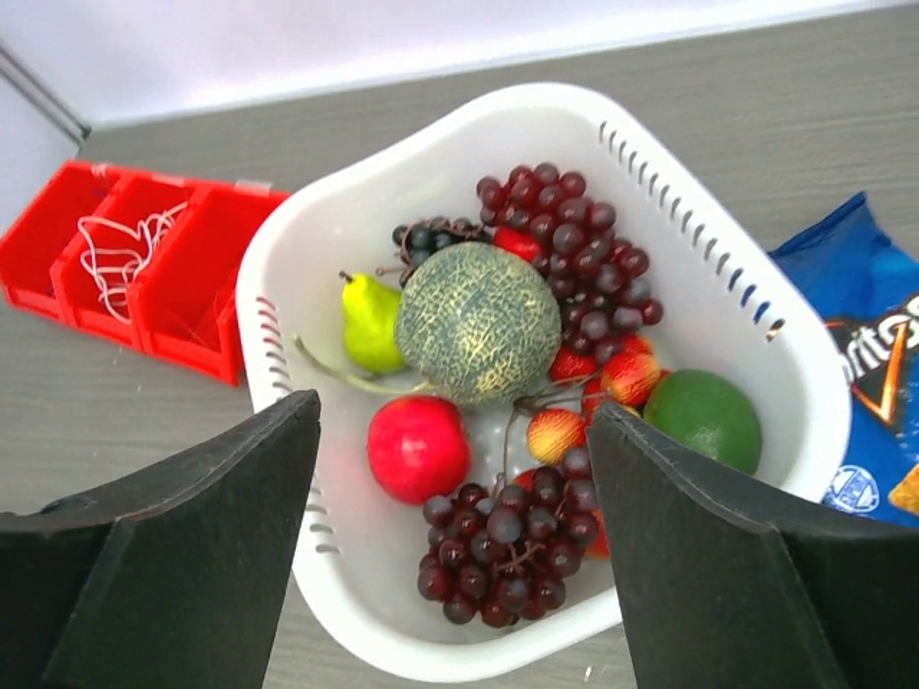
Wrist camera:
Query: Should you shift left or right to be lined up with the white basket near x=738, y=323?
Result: right
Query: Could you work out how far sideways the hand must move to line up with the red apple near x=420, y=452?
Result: left: 25 mm
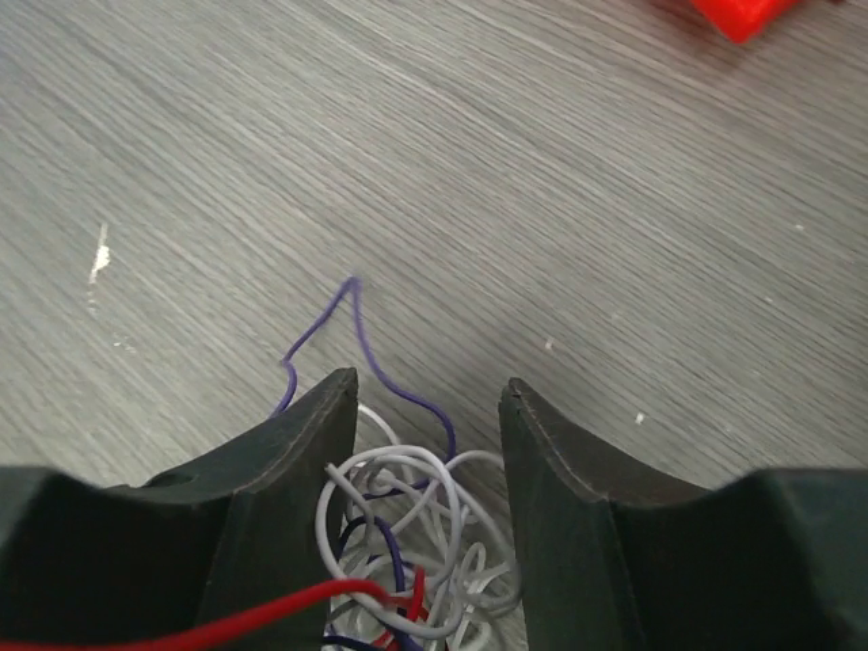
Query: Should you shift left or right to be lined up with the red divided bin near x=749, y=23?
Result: right
